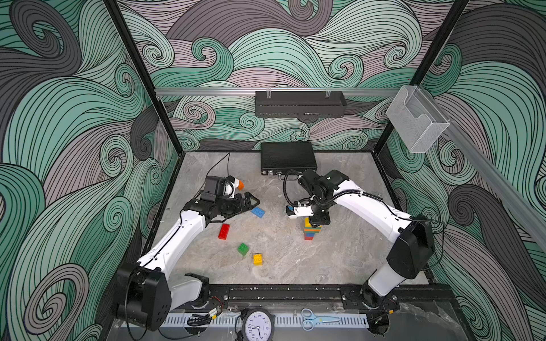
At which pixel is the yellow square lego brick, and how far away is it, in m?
(257, 258), 0.807 m
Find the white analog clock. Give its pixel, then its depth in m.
(258, 324), 0.679 m
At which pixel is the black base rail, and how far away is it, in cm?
(321, 292), 76.9 cm
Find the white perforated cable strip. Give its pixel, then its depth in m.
(290, 320), 0.711 m
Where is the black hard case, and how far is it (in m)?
(275, 158), 1.134 m
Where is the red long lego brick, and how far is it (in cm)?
(225, 228), 90.9 cm
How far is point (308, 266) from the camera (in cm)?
82.5
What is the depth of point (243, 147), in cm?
125.7
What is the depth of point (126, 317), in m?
0.41
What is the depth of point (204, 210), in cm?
57.4
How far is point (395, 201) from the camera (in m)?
1.07
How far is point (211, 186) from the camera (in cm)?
64.4
